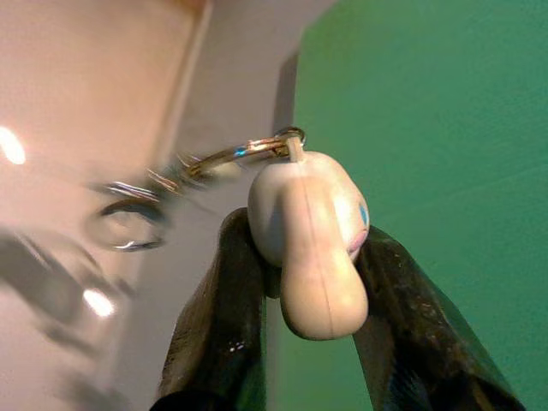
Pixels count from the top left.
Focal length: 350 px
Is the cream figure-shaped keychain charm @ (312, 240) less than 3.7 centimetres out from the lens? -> no
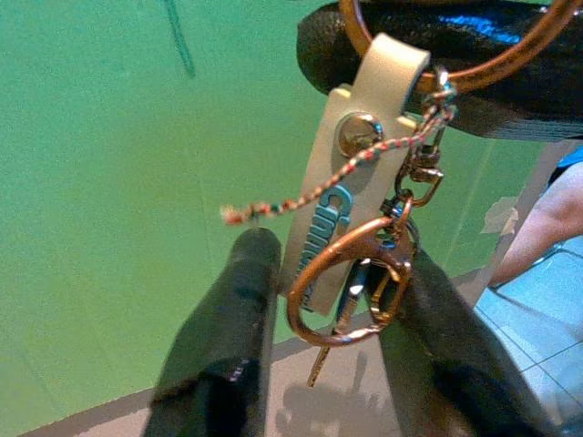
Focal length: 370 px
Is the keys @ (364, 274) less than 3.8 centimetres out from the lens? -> no
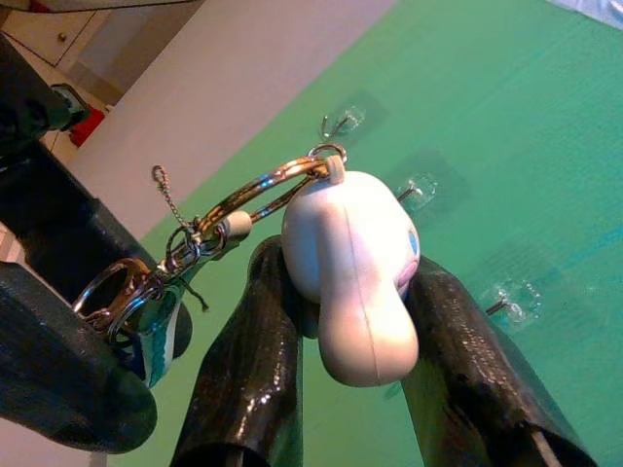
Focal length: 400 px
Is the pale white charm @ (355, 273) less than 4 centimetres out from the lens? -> no
